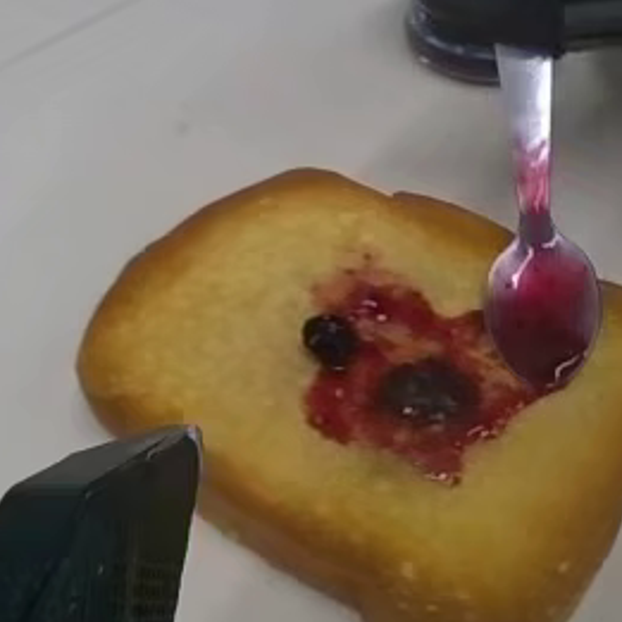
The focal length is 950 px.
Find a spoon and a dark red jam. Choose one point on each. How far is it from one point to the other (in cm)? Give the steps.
Spoon: pixel (558, 313), depth ≈ 21.1 cm
Dark red jam: pixel (420, 389), depth ≈ 21.4 cm
Difference in the image plane ≈ 3.5 cm
Depth difference = 21.4 − 21.1 = 0.3 cm
Distance = √(difference in the image plane² + depth difference²) = √(3.5² + 0.3²) = 3.5 cm
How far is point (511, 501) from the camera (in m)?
0.196
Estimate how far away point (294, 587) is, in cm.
20.9
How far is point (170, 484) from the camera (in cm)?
9.4
